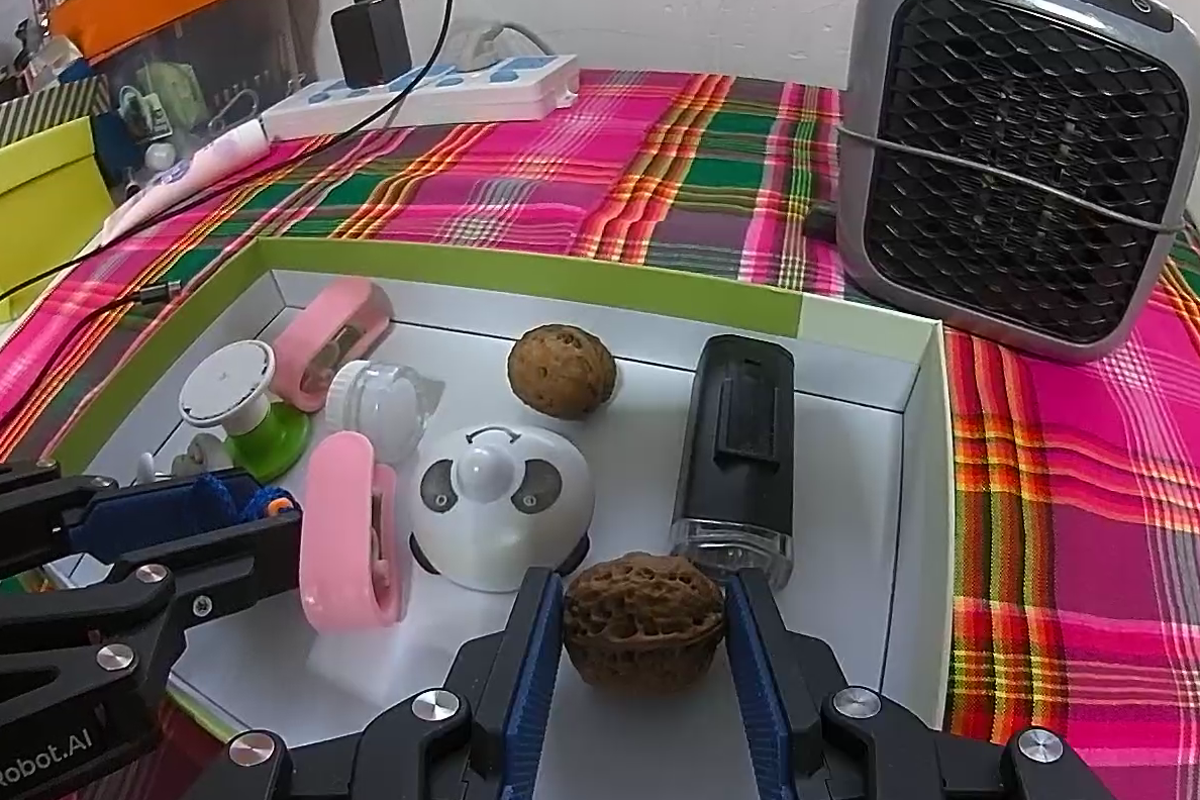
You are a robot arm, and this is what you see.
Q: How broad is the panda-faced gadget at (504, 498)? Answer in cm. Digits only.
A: 4.2
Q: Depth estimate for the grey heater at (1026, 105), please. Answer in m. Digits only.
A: 0.131
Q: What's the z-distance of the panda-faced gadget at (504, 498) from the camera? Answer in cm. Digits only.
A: 13.5
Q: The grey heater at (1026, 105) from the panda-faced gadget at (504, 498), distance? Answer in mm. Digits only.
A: 173
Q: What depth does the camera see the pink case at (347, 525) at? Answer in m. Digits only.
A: 0.127
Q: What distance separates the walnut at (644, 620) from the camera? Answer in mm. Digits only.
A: 108
